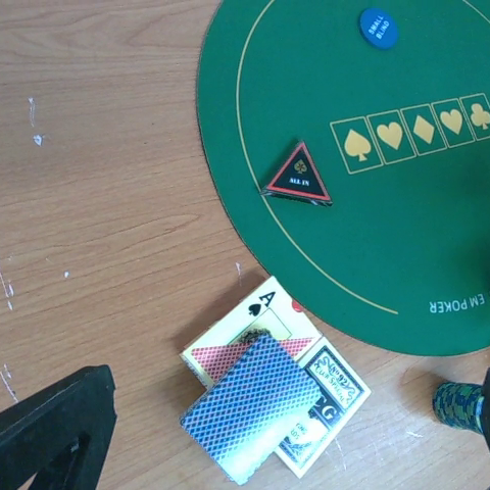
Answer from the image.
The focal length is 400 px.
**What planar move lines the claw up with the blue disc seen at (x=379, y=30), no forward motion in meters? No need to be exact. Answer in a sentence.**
In the wrist camera view, aligning the jaws with the blue disc seen at (x=379, y=30) takes a move of 0.09 m right and 0.11 m up.

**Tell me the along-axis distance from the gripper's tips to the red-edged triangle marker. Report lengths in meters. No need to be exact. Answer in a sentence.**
The axial distance from the jaws to the red-edged triangle marker is 0.28 m.

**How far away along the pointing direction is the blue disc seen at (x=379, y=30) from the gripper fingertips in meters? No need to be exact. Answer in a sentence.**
The along-axis distance from the fingertips to the blue disc seen at (x=379, y=30) works out to 0.43 m.

